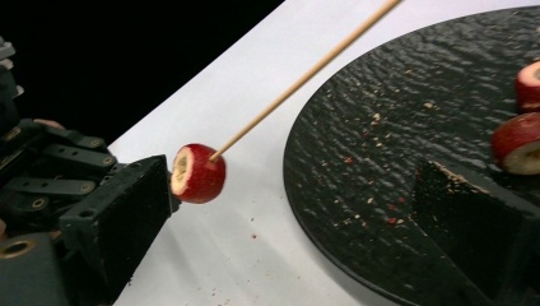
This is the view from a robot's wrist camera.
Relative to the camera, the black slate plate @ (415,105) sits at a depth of 19 cm.
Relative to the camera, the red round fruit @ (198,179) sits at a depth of 14 cm.
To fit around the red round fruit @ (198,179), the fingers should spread 3 cm.
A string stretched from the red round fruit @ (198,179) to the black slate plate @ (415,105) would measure 15 cm.
